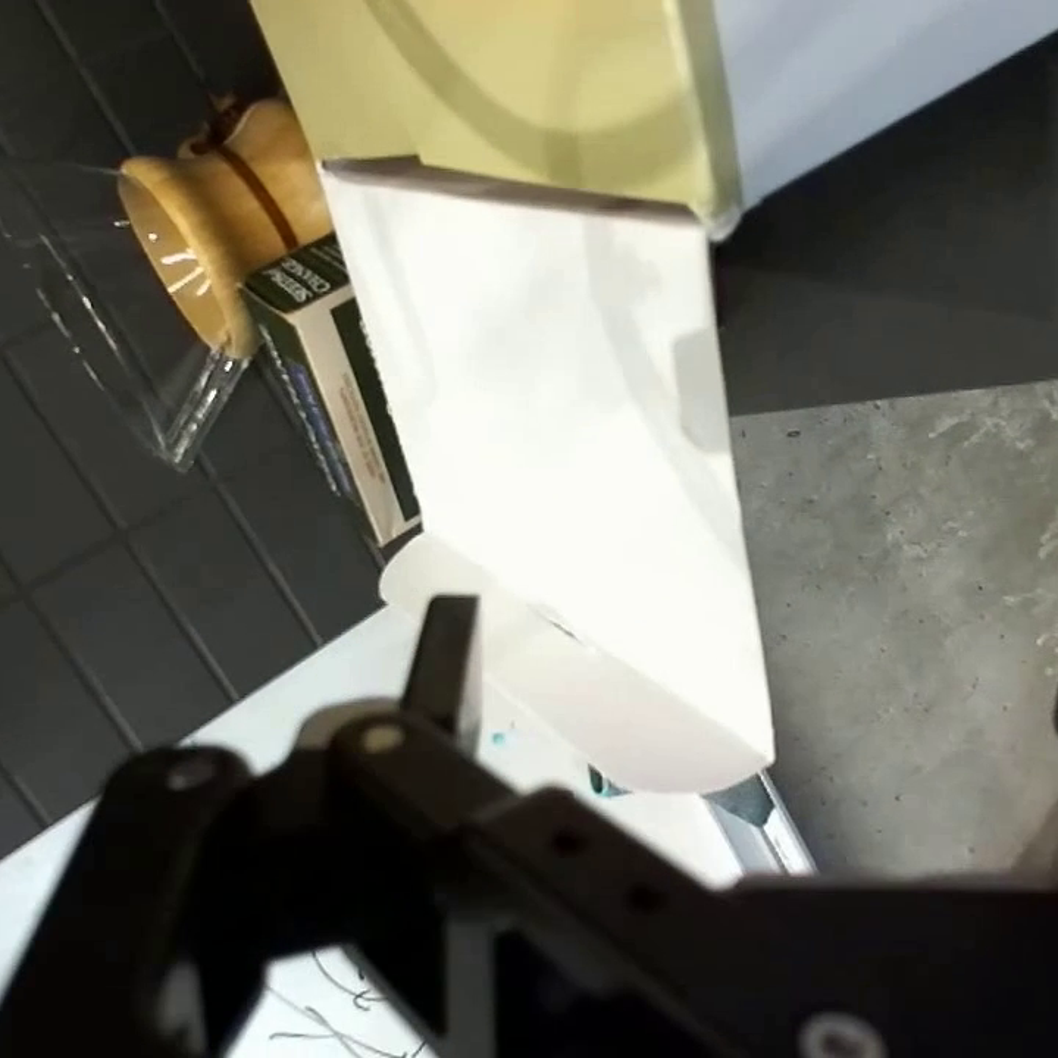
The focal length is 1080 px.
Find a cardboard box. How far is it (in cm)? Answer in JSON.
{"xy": [299, 291], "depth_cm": 33.0}
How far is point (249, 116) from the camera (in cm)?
45.2
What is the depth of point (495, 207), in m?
0.221
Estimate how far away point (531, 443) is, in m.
0.255
